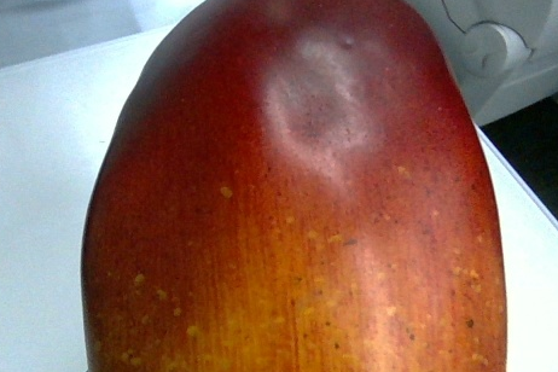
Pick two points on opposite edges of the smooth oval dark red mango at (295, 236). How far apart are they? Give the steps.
Physical size: about 5.9 cm
Endpoints: (85, 236), (500, 236)
Size in pixels = 500 - 85 = 415 px
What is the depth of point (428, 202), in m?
0.06
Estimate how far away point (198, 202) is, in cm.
6.1
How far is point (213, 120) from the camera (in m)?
0.06
